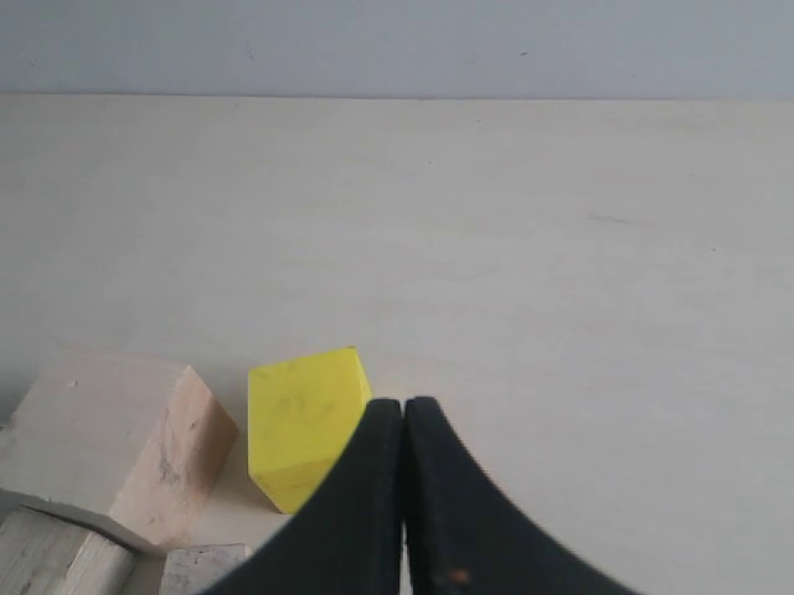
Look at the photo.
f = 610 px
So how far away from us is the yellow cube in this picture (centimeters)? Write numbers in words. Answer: thirty-one centimetres
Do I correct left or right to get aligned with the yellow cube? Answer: left
